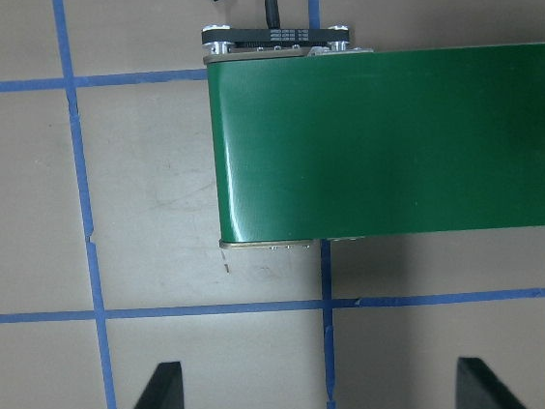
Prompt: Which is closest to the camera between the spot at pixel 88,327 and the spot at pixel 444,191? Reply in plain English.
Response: The spot at pixel 444,191 is in front.

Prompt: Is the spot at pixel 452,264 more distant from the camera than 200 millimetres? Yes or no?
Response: yes

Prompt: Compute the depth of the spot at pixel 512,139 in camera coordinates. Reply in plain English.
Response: It's about 365 millimetres away.

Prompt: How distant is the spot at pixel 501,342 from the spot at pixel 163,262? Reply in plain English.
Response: Around 364 millimetres, point to point.

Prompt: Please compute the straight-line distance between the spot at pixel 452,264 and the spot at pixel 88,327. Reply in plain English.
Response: About 387 millimetres, straight-line.

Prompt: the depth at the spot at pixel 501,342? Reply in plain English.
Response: The camera is 467 millimetres from the spot at pixel 501,342.

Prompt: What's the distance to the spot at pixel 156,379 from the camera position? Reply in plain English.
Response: I'd say 132 millimetres.

